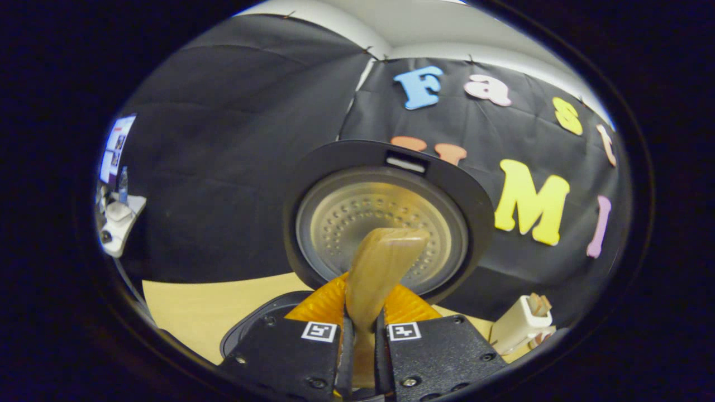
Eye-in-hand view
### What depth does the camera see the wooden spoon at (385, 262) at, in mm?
76

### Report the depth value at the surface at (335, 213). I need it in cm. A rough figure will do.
16

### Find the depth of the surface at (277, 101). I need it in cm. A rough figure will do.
68

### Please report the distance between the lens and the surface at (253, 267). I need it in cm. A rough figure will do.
74

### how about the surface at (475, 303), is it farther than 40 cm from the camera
Yes

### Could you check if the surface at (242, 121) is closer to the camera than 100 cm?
Yes

